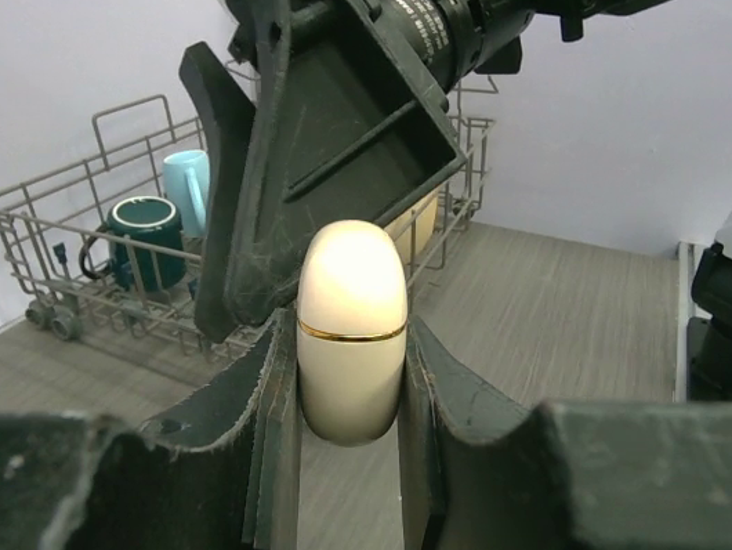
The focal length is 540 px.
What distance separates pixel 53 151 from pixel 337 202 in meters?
0.652

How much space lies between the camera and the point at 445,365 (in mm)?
103

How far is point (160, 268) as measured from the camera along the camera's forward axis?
62.8 centimetres

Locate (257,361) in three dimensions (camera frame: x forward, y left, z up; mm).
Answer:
(105, 21, -17)

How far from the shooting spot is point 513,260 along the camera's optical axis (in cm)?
76.0

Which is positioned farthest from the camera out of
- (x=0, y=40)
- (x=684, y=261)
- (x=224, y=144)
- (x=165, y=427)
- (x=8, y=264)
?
(x=684, y=261)

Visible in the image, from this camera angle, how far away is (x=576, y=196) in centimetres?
81.6

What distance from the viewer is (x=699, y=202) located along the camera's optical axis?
760mm

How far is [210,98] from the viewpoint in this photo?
8.33 inches

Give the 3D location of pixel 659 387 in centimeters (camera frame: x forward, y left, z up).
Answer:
(53.8, -29.0, -11.1)

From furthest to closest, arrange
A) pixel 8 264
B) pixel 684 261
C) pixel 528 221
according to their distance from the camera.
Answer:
1. pixel 528 221
2. pixel 684 261
3. pixel 8 264

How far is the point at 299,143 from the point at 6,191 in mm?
607

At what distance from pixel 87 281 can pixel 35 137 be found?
0.604 ft

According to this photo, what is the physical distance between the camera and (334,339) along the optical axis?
0.105 meters

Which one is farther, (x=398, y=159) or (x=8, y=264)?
(x=8, y=264)

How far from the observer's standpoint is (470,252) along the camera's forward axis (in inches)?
30.78

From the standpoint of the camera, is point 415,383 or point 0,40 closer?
point 415,383

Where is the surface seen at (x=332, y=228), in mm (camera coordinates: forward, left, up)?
(119, 7, 10)

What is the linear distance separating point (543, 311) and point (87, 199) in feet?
1.980

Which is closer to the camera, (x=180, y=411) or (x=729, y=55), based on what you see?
(x=180, y=411)

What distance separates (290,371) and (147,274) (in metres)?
0.572

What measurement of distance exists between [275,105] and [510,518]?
0.126 meters

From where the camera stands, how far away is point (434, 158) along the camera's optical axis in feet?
0.532
